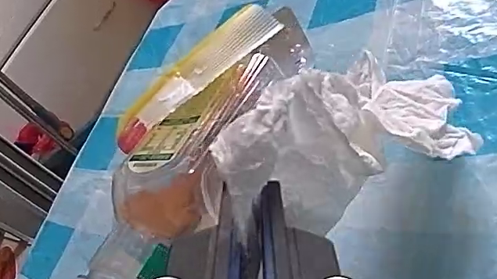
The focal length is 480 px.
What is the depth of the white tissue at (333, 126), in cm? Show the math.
True span ≈ 3.5 cm
Endpoints: (303, 71), (364, 181)
Apparent span = sqrt((364 - 303)^2 + (181 - 71)^2) = 126 px
Depth = focal length * true span / apparent span = 480 * 3.5 / 126 = 13.3 cm
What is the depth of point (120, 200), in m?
0.21
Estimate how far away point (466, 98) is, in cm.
21.1
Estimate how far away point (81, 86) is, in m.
1.41
